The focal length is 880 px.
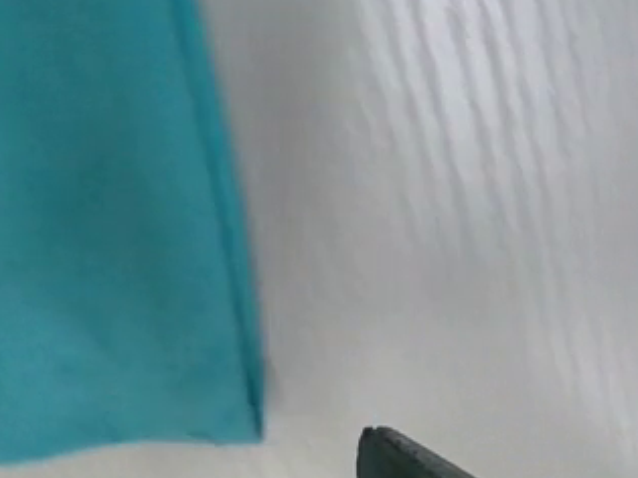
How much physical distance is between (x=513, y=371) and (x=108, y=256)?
85 mm

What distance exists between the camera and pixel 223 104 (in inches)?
6.12

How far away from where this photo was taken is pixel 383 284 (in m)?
0.175

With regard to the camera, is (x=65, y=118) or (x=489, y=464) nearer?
(x=65, y=118)

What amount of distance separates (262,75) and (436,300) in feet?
0.185

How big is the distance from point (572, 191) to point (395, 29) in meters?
0.045

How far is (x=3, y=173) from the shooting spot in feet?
0.505

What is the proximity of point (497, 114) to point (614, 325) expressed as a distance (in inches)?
2.03

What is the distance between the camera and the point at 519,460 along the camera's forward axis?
19.7 cm

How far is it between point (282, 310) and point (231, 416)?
1.04 inches

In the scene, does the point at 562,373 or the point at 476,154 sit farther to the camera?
the point at 562,373

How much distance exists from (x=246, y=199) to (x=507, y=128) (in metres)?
0.047

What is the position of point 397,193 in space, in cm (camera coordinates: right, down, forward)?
(1.3, -0.8, 16.7)

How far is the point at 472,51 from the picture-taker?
0.159 m

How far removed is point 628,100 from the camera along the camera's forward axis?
0.166 metres

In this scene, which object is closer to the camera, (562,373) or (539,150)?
(539,150)

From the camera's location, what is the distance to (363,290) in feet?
0.573

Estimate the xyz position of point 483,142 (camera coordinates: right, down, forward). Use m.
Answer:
(0.028, -0.017, 0.166)

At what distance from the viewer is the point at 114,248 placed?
0.534ft

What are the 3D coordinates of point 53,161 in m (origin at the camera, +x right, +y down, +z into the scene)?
(-0.048, -0.014, 0.154)

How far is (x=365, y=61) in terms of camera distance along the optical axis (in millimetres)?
156
